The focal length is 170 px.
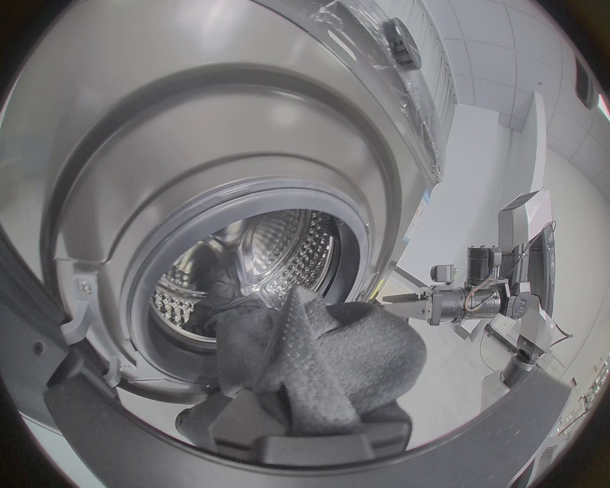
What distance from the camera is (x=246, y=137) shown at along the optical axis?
87 millimetres

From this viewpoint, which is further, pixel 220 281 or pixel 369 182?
pixel 220 281

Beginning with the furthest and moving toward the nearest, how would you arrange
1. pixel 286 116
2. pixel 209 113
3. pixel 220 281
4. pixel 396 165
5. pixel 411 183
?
pixel 220 281, pixel 411 183, pixel 396 165, pixel 286 116, pixel 209 113

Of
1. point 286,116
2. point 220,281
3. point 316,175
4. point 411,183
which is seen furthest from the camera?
point 220,281

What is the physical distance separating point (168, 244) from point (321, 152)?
0.127 meters

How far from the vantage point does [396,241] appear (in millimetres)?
278

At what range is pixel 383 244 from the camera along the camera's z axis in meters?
0.269

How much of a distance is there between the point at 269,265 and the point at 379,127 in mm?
485

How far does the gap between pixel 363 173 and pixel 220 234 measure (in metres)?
0.360

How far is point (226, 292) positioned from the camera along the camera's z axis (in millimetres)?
448

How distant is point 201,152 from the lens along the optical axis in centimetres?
7.7

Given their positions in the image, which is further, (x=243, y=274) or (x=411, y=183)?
(x=243, y=274)

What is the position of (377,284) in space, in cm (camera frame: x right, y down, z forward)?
(15.6, 8.8, 33.2)

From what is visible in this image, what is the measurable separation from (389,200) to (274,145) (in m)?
0.179

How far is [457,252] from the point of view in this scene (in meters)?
1.745

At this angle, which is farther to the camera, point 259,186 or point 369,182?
point 369,182

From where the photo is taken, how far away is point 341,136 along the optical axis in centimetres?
12.2

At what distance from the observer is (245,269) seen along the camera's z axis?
48.3 cm

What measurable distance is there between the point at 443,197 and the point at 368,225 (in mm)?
2552

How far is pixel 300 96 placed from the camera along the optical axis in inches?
3.34

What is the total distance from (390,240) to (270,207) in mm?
242

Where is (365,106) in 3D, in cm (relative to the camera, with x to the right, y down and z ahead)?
(4.9, -11.0, 10.4)

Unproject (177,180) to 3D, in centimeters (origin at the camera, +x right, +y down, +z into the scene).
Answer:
(-7.3, -3.6, 7.7)
